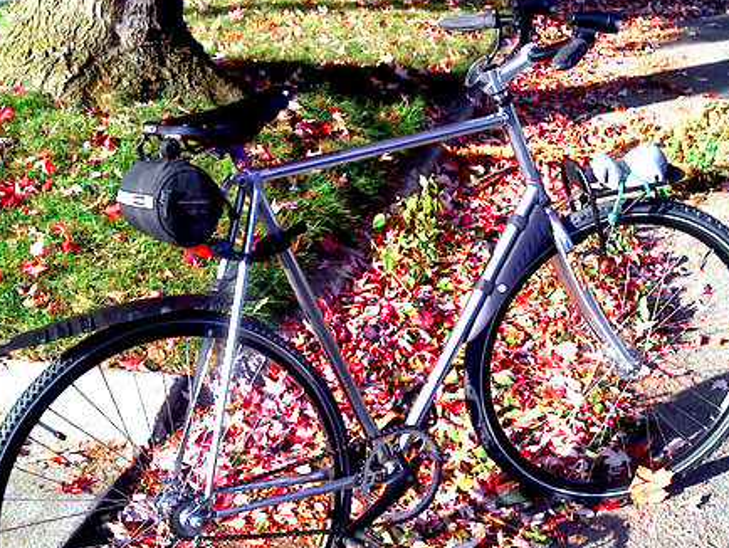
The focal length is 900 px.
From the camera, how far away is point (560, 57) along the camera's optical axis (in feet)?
8.72

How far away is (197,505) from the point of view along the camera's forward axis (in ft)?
7.94

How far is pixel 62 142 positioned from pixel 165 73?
0.88 m

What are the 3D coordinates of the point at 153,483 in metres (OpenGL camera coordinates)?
(-0.67, -0.67, -2.88)

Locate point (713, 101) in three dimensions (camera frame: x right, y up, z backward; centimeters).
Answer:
(247, 122, -632)

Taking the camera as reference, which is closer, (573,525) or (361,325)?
(573,525)

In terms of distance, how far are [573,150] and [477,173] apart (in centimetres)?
72

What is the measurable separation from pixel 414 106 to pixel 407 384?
3042 millimetres

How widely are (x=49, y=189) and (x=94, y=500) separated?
2318 millimetres

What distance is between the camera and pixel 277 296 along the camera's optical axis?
4.11 m

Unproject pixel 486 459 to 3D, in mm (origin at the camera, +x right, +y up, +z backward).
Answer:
(466, -710, -3388)

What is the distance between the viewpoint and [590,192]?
9.30 feet

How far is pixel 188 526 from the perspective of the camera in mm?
2405

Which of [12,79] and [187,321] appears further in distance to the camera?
[12,79]

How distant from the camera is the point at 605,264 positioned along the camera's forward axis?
3.31m

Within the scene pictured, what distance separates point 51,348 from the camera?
373 centimetres

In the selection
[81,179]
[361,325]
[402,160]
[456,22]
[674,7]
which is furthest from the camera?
[674,7]

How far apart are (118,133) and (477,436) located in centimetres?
321

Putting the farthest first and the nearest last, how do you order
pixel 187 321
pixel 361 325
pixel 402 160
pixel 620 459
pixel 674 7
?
1. pixel 674 7
2. pixel 402 160
3. pixel 361 325
4. pixel 620 459
5. pixel 187 321

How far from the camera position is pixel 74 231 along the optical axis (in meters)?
4.44

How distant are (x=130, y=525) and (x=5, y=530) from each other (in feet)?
1.25

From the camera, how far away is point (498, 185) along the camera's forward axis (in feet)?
19.6

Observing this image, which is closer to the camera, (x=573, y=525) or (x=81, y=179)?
(x=573, y=525)
